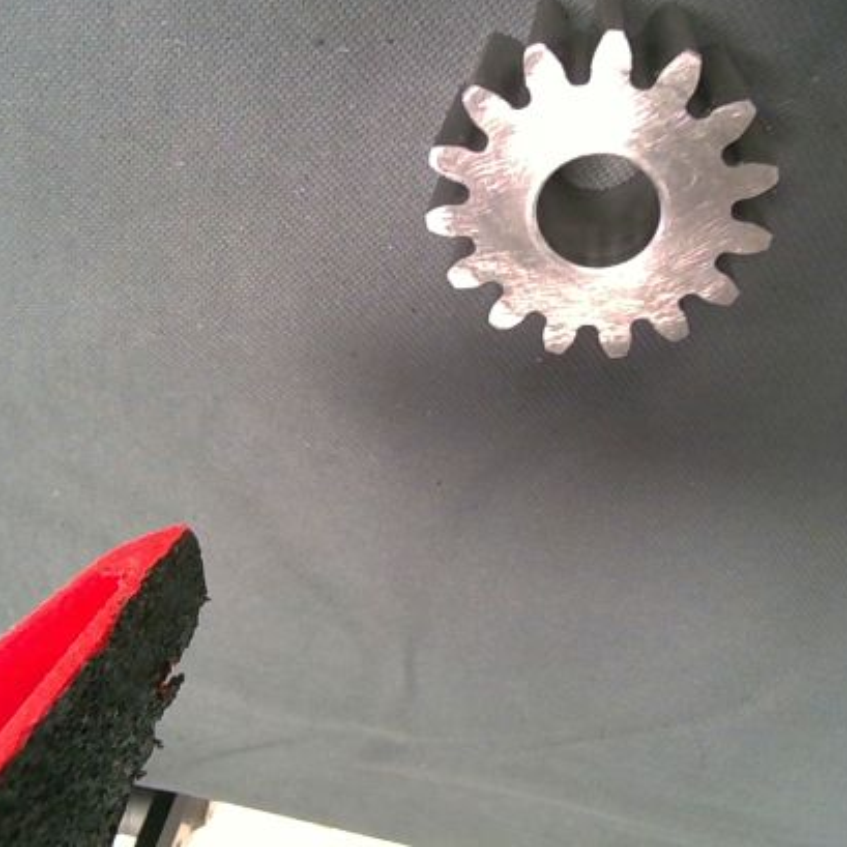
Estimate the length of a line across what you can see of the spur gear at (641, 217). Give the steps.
Actual size ≈ 4.0 cm
Opposite edges: (490, 87), (735, 298)
Size in pixels = √((735 - 490)² + (298 - 87)²) = 323 px
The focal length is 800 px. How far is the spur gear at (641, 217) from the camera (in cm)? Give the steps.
Distance from the camera = focal length × actual size / size in pixels = 800 × 4.0 / 323 = 9.9 cm
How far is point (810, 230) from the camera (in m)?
0.121
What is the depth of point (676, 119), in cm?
8.9
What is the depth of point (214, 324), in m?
0.139
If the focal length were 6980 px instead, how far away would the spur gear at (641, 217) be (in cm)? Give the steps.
Distance from the camera = focal length × actual size / size in pixels = 6980 × 4.0 / 323 = 86.4 cm
